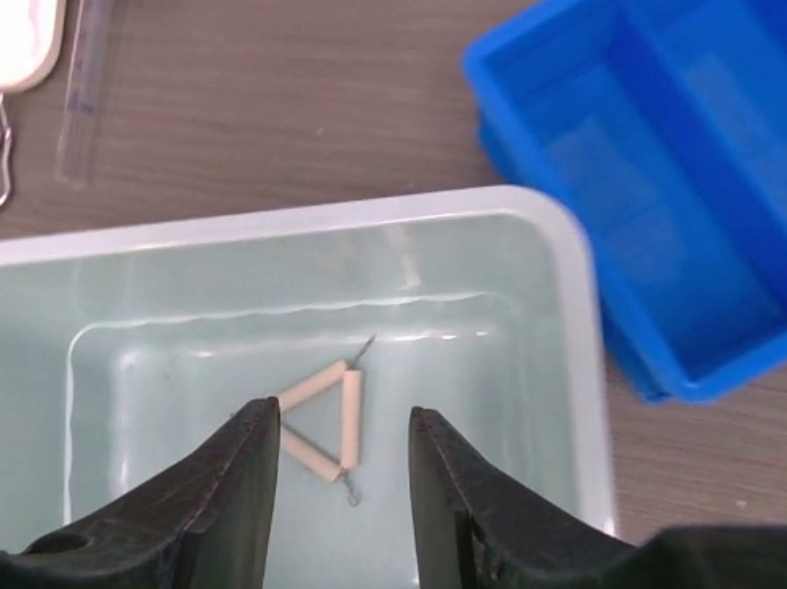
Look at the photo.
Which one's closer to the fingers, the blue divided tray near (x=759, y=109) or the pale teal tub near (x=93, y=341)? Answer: the pale teal tub
